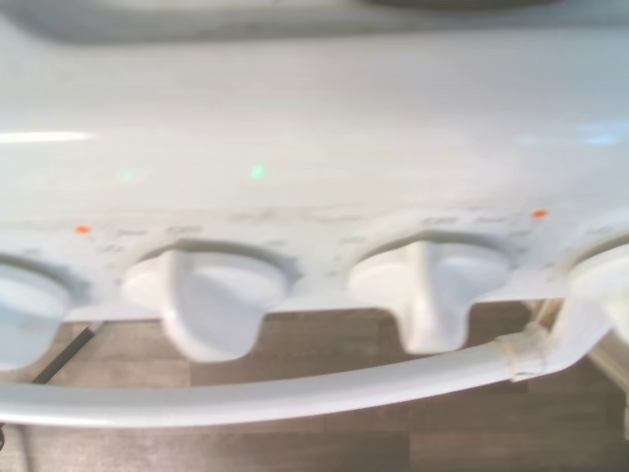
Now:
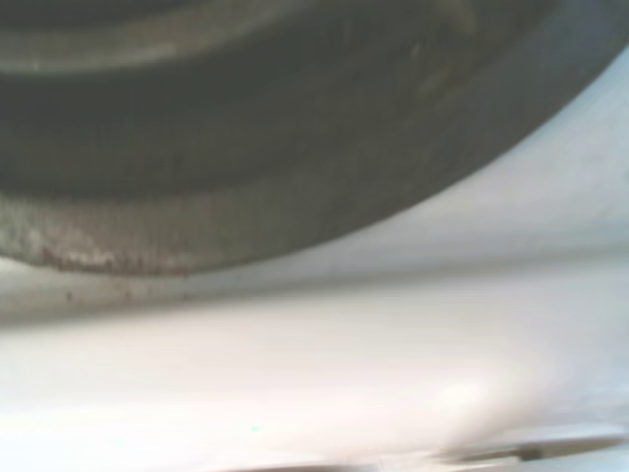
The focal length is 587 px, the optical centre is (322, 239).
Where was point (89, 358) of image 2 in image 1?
[405, 63]
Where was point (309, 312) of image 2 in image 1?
[587, 40]
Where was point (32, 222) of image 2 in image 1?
out of view
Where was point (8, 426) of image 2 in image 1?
[329, 117]
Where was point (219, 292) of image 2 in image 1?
[502, 27]
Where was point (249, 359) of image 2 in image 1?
[535, 74]
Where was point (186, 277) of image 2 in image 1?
[469, 18]
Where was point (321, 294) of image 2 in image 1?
[596, 28]
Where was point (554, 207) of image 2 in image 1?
out of view
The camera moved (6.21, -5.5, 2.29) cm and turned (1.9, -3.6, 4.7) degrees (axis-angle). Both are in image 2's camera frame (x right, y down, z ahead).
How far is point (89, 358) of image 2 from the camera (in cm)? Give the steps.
Same point in image 1: (405, 63)
Lens distortion: small
With the camera's turn undone = (405, 63) rotated by (-1.9, 3.6, -4.7) degrees = (428, 75)
Shift in x = 428 − 89 = 339 px
Pixels from centre = 428 − 322 = 106 px
Depth = (focal length × move right − pixels from centre × move ahead) / shift = (587 × 6.21 − 106 × 2.29) / 339 = (3645.27 − 242.74) / 339 = 3402.53 / 339 = 10.0 cm
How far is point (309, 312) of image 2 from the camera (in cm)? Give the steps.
Same point in image 1: (587, 40)
Lens distortion: small
With the camera's turn undone = (587, 40) rotated by (-1.9, 3.6, -4.7) degrees = (612, 33)
Shift in x = 612 − 309 = 303 px
Pixels from centre = 612 − 322 = 290 px
Depth = (focal length × move right − pixels from centre × move ahead) / shift = (587 × 6.21 − 290 × 2.29) / 303 = (3645.27 − 664.1) / 303 = 2981.17 / 303 = 9.8 cm
